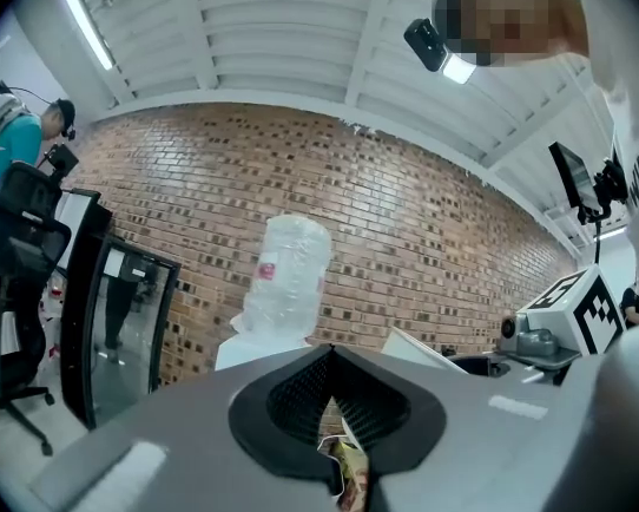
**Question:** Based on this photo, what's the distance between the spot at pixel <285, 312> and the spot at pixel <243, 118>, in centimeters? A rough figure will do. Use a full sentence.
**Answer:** Measured point to point, the spot at pixel <285, 312> and the spot at pixel <243, 118> are 147 cm apart.

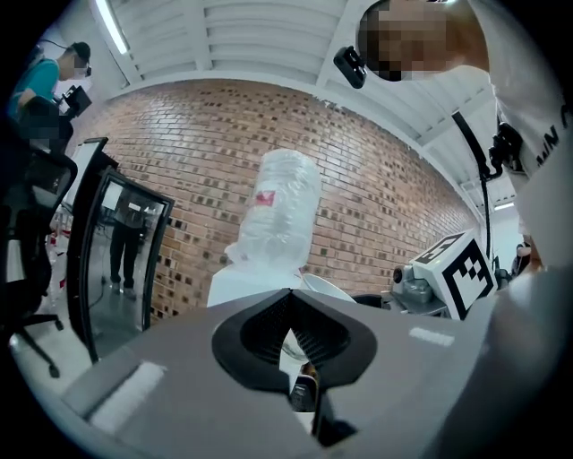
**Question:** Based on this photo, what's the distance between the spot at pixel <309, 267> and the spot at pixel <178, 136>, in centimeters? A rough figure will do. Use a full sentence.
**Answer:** Measured point to point, the spot at pixel <309, 267> and the spot at pixel <178, 136> are 130 cm apart.

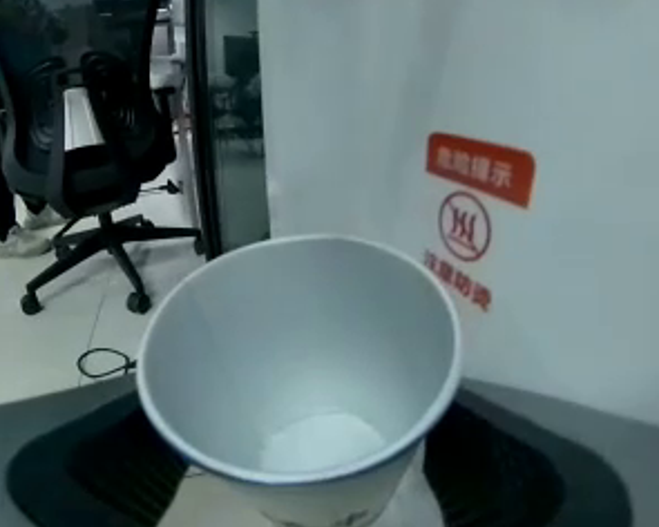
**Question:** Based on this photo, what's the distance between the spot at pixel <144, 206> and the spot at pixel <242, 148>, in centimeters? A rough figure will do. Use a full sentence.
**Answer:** Measured point to point, the spot at pixel <144, 206> and the spot at pixel <242, 148> are 116 cm apart.

